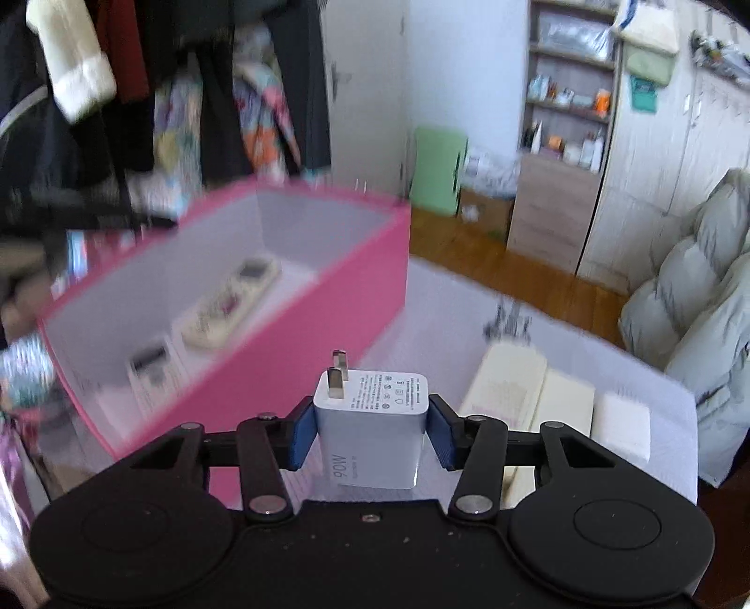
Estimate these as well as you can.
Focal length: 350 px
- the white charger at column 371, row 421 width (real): 0.04 m
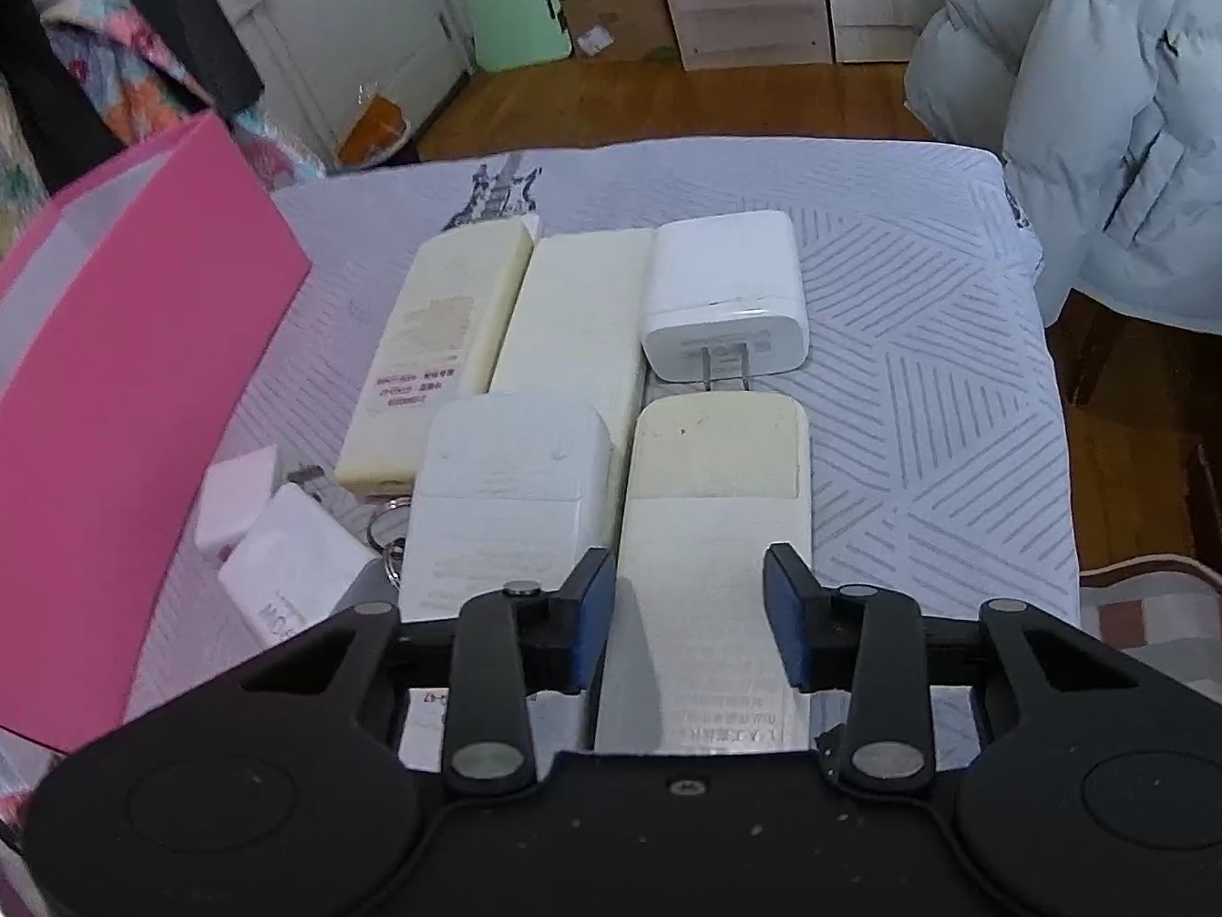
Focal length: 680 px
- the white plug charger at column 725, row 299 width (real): 0.05 m
